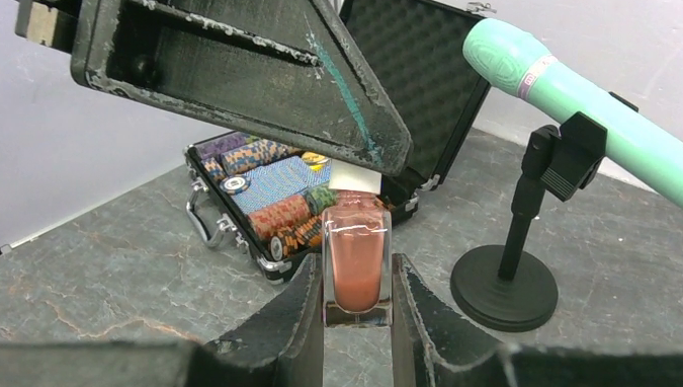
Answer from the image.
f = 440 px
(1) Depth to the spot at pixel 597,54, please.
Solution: 58 centimeters.
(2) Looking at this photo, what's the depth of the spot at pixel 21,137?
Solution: 59 centimeters.
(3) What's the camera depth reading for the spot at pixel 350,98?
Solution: 12 centimeters.
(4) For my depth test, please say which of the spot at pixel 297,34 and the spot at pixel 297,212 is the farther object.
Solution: The spot at pixel 297,212.
